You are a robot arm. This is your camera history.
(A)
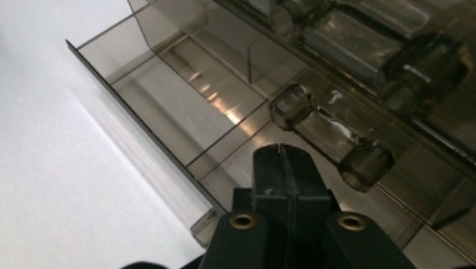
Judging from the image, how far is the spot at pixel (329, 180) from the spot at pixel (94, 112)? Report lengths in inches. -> 4.7 in
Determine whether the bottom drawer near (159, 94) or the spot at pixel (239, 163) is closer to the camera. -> The spot at pixel (239, 163)
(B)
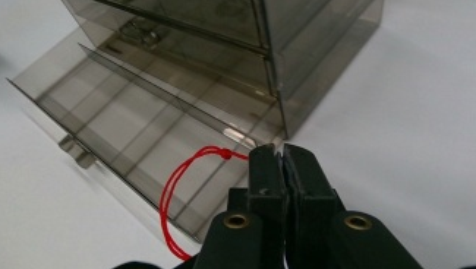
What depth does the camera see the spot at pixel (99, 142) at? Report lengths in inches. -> 9.8 in
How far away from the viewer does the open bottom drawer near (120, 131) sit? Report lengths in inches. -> 9.9 in
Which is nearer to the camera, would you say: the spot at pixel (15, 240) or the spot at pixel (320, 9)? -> The spot at pixel (320, 9)
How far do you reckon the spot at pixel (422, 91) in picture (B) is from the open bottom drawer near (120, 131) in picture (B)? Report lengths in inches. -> 8.6 in
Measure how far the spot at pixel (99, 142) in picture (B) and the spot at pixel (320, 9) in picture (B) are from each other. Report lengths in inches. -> 7.3 in
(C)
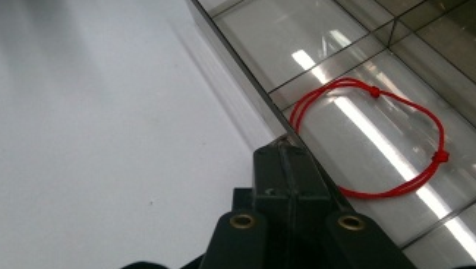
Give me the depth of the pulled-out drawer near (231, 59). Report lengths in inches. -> 6.5 in
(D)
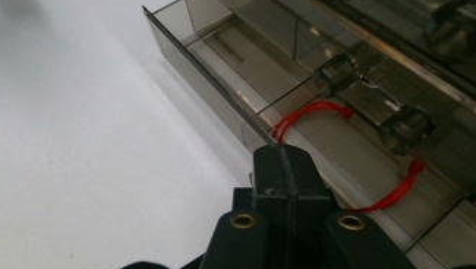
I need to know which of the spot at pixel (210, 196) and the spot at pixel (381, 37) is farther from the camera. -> The spot at pixel (210, 196)
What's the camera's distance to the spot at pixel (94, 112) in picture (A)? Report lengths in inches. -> 6.4 in
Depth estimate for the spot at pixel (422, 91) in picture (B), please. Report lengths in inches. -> 8.1 in
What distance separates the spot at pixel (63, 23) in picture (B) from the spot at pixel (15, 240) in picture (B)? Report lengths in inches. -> 10.5 in
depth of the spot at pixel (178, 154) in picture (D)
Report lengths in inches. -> 5.9 in
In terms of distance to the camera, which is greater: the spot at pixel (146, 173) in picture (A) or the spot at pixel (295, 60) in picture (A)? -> The spot at pixel (146, 173) in picture (A)
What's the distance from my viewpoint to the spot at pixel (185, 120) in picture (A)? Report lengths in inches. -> 6.1 in
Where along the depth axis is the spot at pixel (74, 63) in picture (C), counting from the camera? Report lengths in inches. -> 7.3 in
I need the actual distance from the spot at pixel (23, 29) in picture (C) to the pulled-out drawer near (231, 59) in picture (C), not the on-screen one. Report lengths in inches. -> 5.7 in
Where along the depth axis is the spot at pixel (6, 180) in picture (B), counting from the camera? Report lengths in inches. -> 9.9 in
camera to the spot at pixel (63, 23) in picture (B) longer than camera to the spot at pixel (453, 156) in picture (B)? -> Yes
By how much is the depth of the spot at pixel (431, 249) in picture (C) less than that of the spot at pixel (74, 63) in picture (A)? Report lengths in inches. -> 3.0 in
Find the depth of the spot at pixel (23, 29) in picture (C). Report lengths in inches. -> 8.3 in
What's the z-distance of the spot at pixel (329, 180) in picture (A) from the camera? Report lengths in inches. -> 5.1 in
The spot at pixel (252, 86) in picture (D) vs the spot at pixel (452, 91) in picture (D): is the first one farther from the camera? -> Yes
